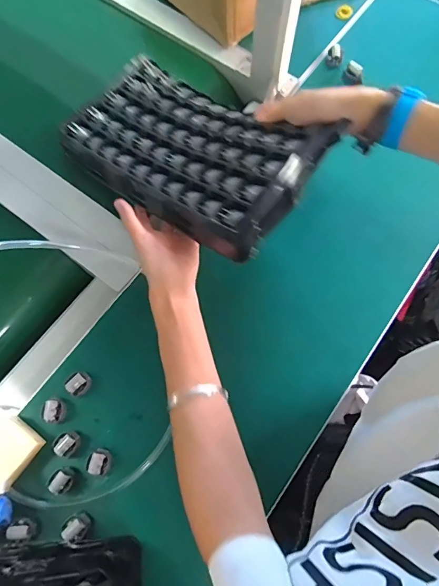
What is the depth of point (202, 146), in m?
0.502
